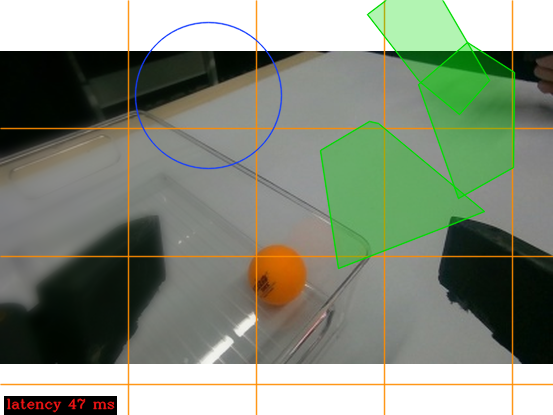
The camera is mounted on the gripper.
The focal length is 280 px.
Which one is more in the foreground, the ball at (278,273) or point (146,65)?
That's the ball at (278,273).
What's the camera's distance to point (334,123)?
413 mm from the camera.
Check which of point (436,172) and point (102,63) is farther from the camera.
Probably point (102,63).
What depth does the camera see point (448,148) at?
357 mm from the camera.
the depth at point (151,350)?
Roughly 192 mm.
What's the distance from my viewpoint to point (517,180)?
I'd estimate 306 mm.
